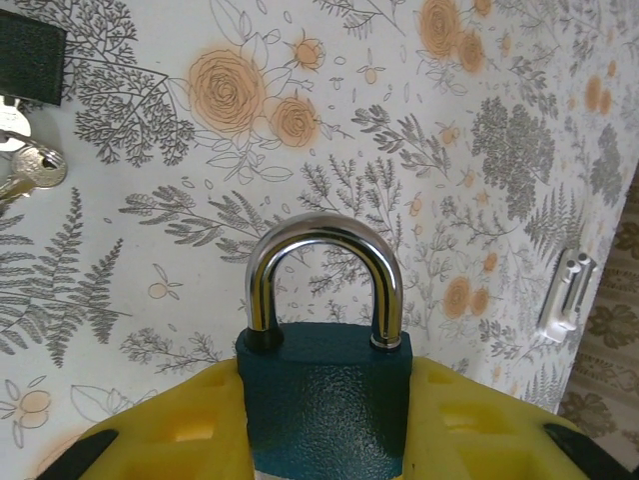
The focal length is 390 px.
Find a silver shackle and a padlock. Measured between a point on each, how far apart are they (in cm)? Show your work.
Silver shackle: pixel (310, 229), depth ≈ 7.1 cm
Padlock: pixel (326, 385), depth ≈ 7.6 cm
Gap in the image plane ≈ 3.1 cm
Depth gap = 7.6 - 7.1 = 0.5 cm
Straight-line distance = √(gap in the image plane² + depth gap²) = √(3.1² + 0.5²) = 3.1 cm
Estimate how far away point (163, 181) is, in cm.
18.3
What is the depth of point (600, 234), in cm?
53.6
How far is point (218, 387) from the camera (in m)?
0.078
